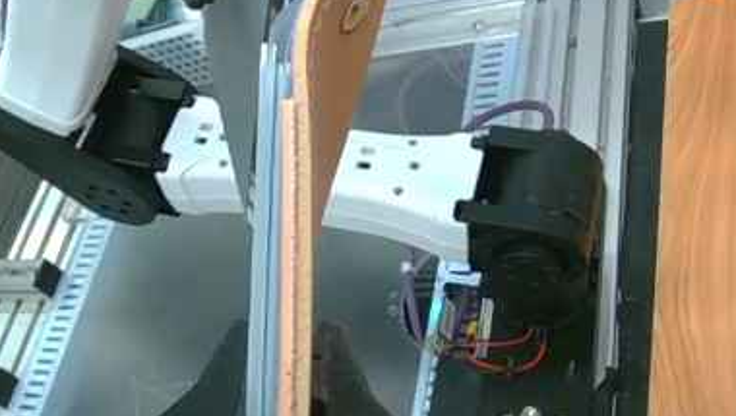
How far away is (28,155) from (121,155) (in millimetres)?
55

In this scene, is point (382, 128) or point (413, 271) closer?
point (413, 271)

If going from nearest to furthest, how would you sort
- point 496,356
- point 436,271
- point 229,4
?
1. point 229,4
2. point 496,356
3. point 436,271

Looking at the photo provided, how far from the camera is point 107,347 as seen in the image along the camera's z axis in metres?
0.709

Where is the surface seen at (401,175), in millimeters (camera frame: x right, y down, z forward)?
(19, -18, 476)

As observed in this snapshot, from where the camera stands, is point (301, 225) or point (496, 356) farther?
point (496, 356)

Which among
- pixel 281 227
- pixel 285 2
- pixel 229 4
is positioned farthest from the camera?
pixel 229 4

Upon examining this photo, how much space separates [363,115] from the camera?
0.754 m

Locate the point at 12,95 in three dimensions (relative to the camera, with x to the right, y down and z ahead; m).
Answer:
(-0.201, -0.063, 0.462)

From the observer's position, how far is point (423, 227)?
0.475 meters

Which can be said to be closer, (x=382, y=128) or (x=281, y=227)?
(x=281, y=227)

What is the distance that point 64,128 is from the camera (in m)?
0.476

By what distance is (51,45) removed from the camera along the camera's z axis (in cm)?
42.3

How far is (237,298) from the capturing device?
2.241 feet

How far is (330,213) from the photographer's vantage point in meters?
0.507

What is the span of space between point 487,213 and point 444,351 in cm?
16.2

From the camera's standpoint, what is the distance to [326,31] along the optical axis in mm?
110

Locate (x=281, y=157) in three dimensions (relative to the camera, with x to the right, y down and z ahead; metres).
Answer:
(-0.010, -0.006, 0.096)

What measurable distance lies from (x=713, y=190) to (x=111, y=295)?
1.651 feet

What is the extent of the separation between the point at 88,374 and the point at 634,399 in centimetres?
44.2

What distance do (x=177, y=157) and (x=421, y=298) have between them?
0.709 feet

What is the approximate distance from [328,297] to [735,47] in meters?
0.361

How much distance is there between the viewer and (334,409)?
9.8cm
